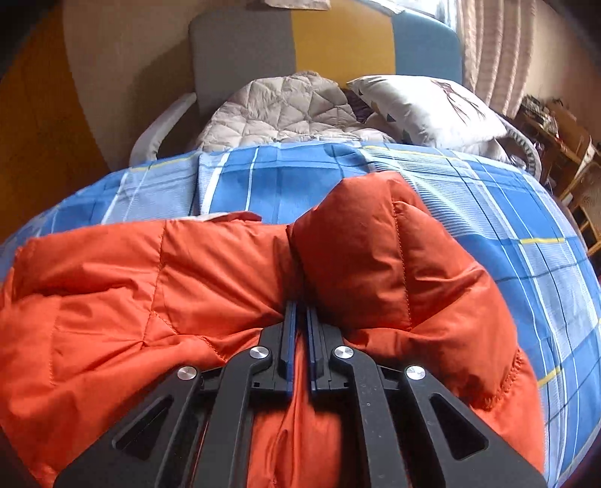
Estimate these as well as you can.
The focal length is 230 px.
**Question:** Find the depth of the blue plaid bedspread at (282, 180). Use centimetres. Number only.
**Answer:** 23.0

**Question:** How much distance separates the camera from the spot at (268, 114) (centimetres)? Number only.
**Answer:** 56.2

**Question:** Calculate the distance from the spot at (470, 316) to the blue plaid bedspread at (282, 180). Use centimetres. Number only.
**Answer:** 20.5

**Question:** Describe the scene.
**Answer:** A black two-fingered gripper is at a puffy orange-red garment or cover lying on a blue plaid bedspread. Behind it are a quilted beige item, a white patterned pillow and a panel with grey, yellow and blue sections. A curtain and a cluttered wooden piece of furniture are on the right.

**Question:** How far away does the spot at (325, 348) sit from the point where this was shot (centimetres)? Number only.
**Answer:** 8.2

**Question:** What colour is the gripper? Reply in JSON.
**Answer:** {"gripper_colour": "black"}

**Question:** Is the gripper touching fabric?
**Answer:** Yes, its jaws are pressed against a piece of fabric.

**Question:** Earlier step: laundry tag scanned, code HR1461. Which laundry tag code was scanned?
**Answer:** Code HR1461.

